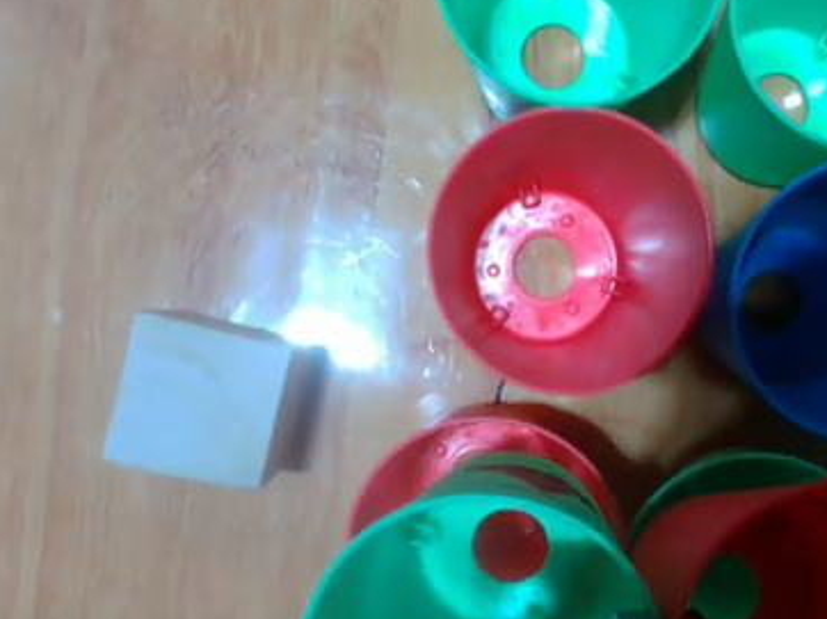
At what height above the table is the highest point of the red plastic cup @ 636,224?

83 mm.

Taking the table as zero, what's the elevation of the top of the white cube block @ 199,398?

53 mm.

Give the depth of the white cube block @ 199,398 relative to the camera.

316 mm.

